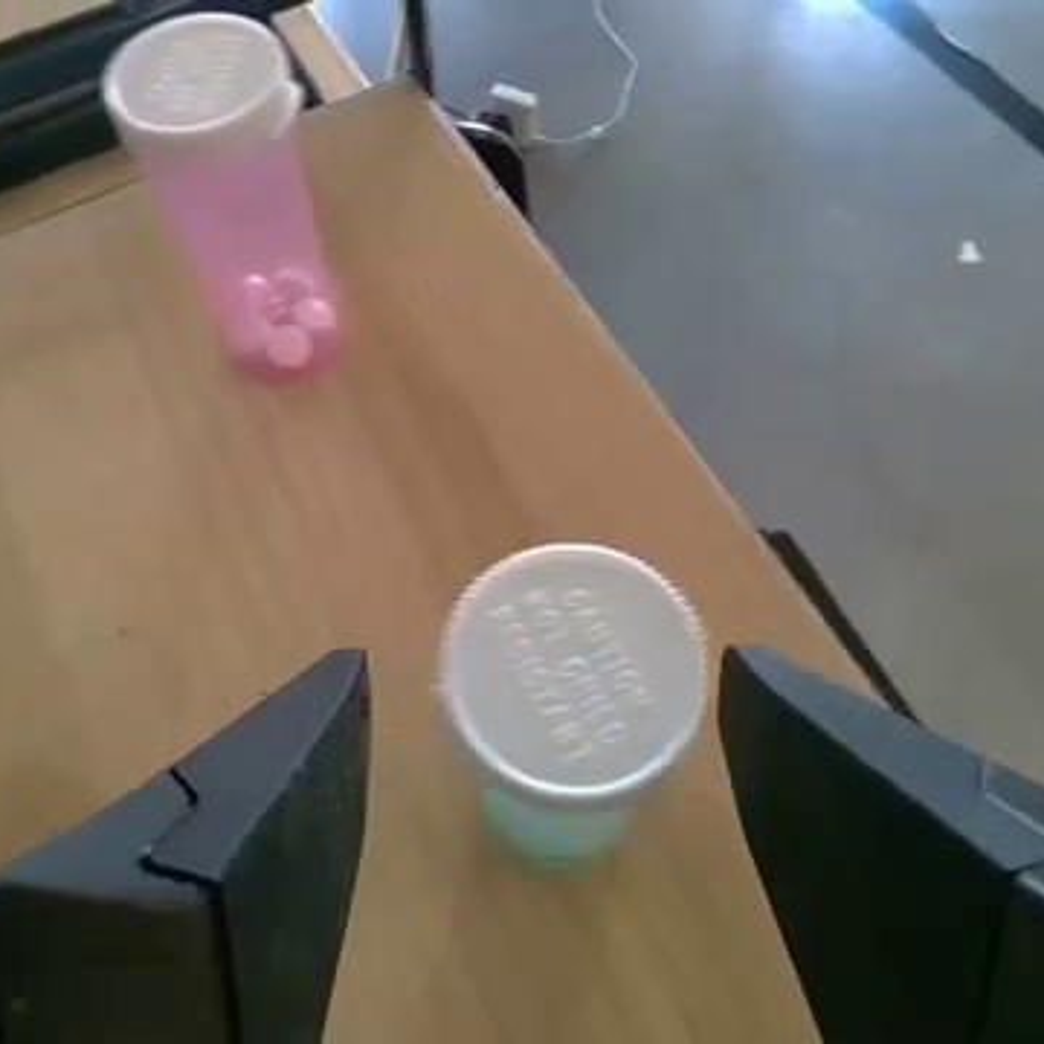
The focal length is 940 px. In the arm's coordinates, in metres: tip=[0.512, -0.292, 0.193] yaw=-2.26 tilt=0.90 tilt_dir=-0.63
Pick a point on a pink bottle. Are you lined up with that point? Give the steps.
Pink bottle: at (218, 181)
Going straight down, the gripper lands at: (563, 684)
Gap right in the picture ≈ -0.048 m
Gap up in the picture ≈ 0.074 m
Picture right, in the arm's axes = (cos(yaw), sin(yaw)) = (cos(-2.26), sin(-2.26)) = (-0.636, -0.772)
Picture up, in the arm's axes = (-sin(yaw), cos(yaw)) = (0.772, -0.636)
Move = gap right · picture right + gap up · picture up = -0.048 · (-0.636, -0.772) + 0.074 · (0.772, -0.636) = (0.088, -0.010) m
New position = tip + move = (0.512, -0.292) + (0.088, -0.010) = (0.600, -0.302) m
Length of the move = √(0.088² + (-0.010)²) = 0.089 m
Lined up (within 0.02 m)? 0.089 ≥ 0.02, so no
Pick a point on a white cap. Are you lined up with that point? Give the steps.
White cap: at (575, 668)
Going straight down, the gripper lands at: (563, 684)
Gap right in the picture ≈ 0.001 m
Gap up in the picture ≈ -0.006 m
Picture right, in the arm's axes = (cos(yaw), sin(yaw)) = (cos(-2.26), sin(-2.26)) = (-0.636, -0.772)
Picture up, in the arm's axes = (-sin(yaw), cos(yaw)) = (0.772, -0.636)
Move = gap right · picture right + gap up · picture up = 0.001 · (-0.636, -0.772) + (-0.006) · (0.772, -0.636) = (-0.005, 0.003) m
New position = tip + move = (0.512, -0.292) + (-0.005, 0.003) = (0.507, -0.289) m
Length of the move = √((-0.005)² + 0.003²) = 0.006 m
Lined up (within 0.02 m)? 0.006 < 0.02, so yes
